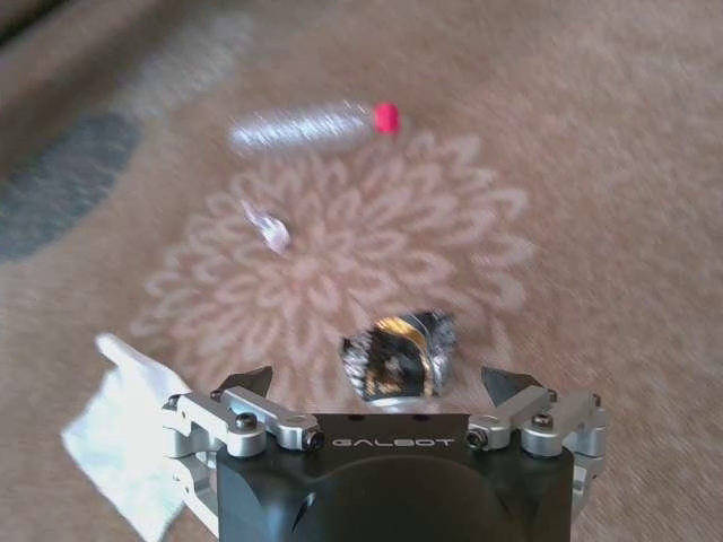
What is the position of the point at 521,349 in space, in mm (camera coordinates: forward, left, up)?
(342, -128, -59)

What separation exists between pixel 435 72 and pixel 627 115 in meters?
0.24

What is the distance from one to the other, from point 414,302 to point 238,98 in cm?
51.1

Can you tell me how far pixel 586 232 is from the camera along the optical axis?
37.4 centimetres

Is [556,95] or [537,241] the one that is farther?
[556,95]

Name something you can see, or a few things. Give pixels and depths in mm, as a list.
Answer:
- crumpled dark scrap (401, 353): 333 mm

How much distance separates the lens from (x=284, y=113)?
64.8 cm

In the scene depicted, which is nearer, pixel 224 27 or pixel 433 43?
pixel 433 43

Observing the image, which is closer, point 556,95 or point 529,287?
point 529,287

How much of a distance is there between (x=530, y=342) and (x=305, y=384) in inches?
7.65

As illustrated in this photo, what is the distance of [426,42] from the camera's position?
613 millimetres

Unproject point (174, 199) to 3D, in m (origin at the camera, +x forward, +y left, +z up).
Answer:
(0.633, 0.261, 0.107)

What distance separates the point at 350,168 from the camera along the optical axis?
531mm

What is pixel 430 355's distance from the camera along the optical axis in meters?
0.33

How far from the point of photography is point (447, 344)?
0.33 meters

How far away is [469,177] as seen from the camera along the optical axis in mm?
454

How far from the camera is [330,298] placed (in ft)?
1.44

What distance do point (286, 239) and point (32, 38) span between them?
1567 mm
